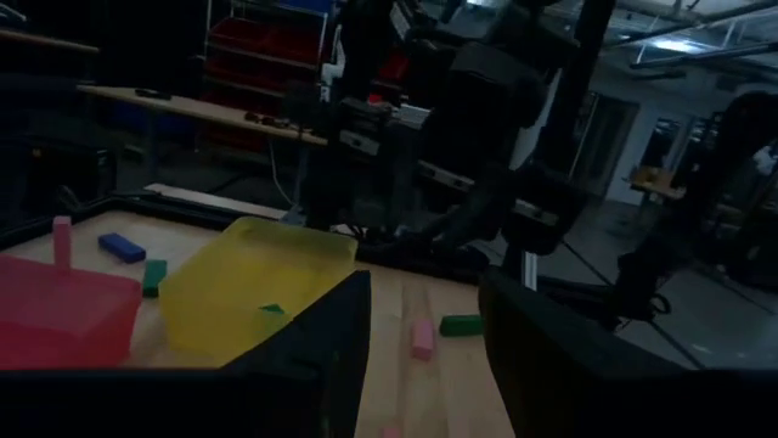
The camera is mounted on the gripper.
(1) Operator question: how far should I jog the arm left/right and up/down to center on the red tray near 68,310?
Solution: left: 32.5 centimeters, then down: 15.5 centimeters
(2) Please tell me how far I should go up or down in the gripper frame to center on the pink block near 422,326.
Solution: down: 26.0 centimeters
